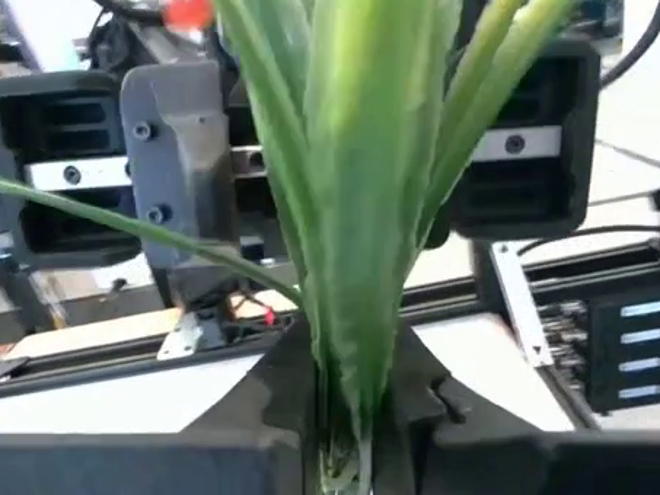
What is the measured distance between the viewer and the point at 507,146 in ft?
0.49

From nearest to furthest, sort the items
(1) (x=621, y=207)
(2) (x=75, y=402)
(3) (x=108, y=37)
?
(3) (x=108, y=37) < (2) (x=75, y=402) < (1) (x=621, y=207)

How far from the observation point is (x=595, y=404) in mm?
649

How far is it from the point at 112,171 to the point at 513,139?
0.12 meters

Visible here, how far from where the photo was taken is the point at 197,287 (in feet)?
1.90

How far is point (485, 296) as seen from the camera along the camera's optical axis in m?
0.59

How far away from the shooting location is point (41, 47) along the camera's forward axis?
0.76 m

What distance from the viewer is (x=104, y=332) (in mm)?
733

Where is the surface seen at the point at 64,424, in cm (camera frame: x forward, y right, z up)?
(55.2, -32.8, -21.9)

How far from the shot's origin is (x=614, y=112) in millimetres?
4133

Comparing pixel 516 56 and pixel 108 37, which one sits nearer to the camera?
pixel 516 56

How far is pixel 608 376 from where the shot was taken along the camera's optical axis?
63.3 centimetres

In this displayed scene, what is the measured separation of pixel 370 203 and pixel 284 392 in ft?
0.10

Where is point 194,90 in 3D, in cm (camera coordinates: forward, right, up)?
(12.8, -3.8, 4.3)

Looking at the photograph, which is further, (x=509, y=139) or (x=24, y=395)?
(x=24, y=395)

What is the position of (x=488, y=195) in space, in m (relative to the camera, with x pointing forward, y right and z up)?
(0.160, 0.052, 0.017)

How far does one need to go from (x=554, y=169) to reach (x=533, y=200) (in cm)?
1.1

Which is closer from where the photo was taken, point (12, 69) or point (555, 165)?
point (555, 165)

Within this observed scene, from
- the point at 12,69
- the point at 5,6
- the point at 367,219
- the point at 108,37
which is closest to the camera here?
the point at 367,219

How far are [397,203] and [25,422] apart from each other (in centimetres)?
68.0

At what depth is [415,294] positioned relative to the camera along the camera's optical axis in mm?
649

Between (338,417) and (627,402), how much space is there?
70.2 cm

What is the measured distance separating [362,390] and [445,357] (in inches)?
19.10
